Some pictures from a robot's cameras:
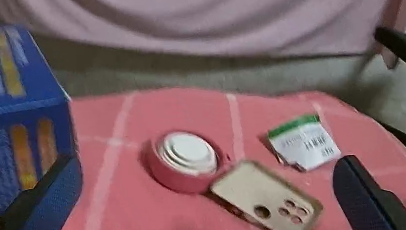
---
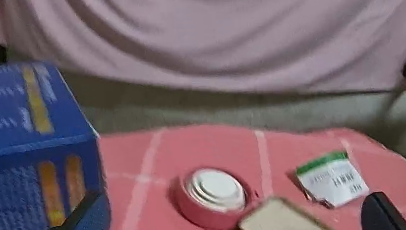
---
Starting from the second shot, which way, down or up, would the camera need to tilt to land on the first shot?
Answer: down
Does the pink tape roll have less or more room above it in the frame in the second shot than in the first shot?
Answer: more
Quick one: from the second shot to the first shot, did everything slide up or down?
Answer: up
